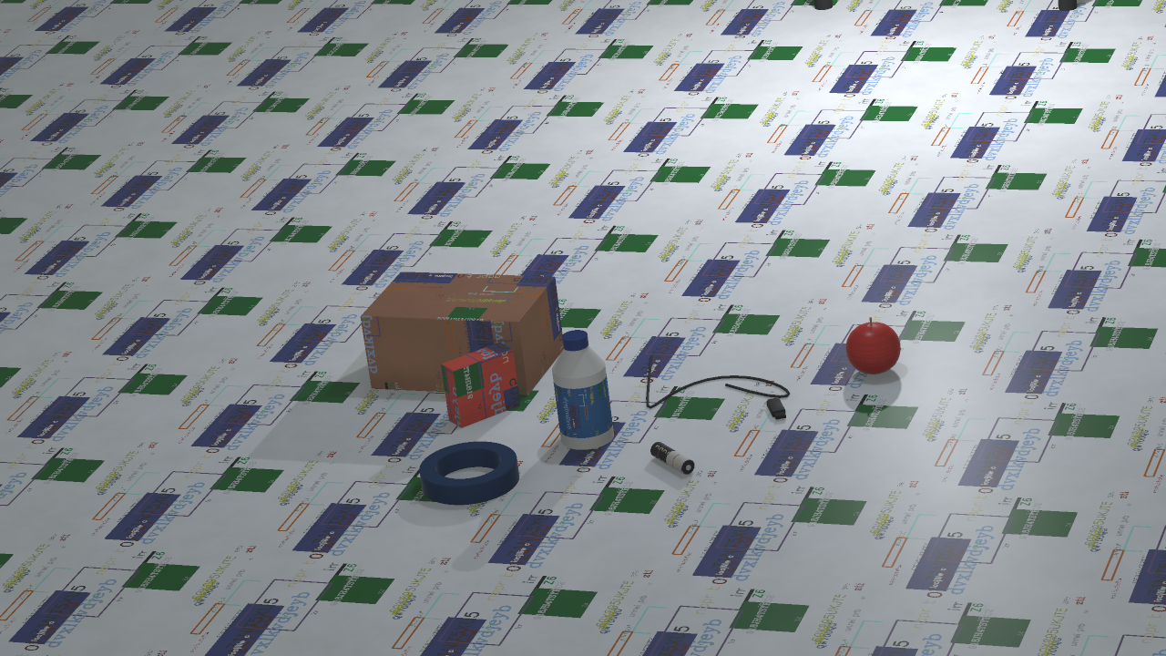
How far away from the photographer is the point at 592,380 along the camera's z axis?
13.127 feet

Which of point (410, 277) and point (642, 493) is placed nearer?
point (642, 493)

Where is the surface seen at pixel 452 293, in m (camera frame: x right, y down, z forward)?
(-0.160, -0.042, 4.244)

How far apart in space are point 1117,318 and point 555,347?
0.683 metres

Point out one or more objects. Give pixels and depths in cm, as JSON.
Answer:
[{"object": "bottle", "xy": [582, 394], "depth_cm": 400.4}]

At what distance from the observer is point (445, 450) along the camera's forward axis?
158.20 inches

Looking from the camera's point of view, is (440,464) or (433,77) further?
(433,77)

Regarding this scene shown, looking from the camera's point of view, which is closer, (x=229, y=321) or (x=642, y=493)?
(x=642, y=493)

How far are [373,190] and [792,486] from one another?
1166 mm

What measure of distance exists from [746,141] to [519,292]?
0.741 m

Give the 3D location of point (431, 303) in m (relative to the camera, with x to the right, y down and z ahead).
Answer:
(-0.184, -0.029, 4.223)

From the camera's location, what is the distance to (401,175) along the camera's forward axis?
490.0cm

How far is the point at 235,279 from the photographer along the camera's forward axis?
462.3 cm

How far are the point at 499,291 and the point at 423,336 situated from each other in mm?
113

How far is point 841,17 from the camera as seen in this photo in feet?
17.353

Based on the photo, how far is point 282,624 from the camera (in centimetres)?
373.0

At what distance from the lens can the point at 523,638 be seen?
3642 mm

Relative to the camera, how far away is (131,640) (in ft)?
12.257
